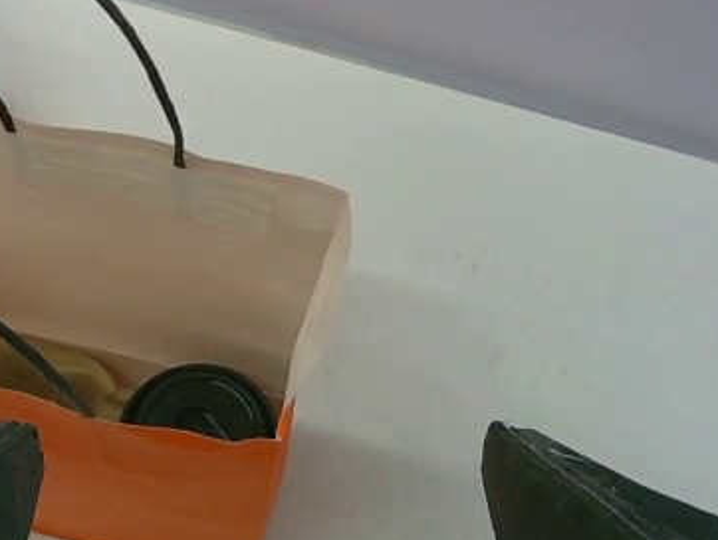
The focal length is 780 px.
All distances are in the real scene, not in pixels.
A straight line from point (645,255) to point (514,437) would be 57.9 cm long.
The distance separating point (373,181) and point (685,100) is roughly 27.3 cm.
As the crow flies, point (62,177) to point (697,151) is 59.6 cm.
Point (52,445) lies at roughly 28.5 cm from the camera.
